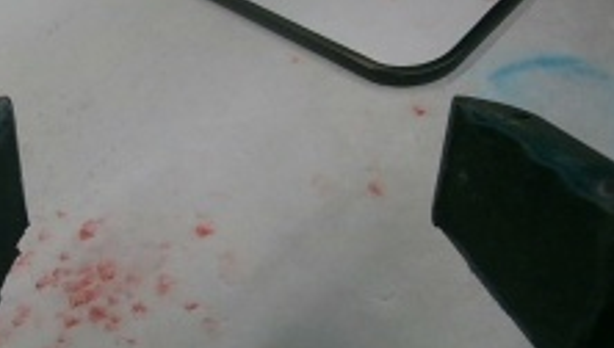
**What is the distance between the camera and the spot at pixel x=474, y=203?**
10.4 cm

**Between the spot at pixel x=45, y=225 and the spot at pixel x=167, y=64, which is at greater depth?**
the spot at pixel x=167, y=64

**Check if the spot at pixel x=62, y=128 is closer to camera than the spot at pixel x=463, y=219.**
no

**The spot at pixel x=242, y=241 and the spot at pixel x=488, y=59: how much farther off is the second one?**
3.2 cm

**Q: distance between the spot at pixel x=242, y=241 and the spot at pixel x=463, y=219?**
6.3 cm

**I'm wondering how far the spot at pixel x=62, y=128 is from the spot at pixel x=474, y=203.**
12.8 cm

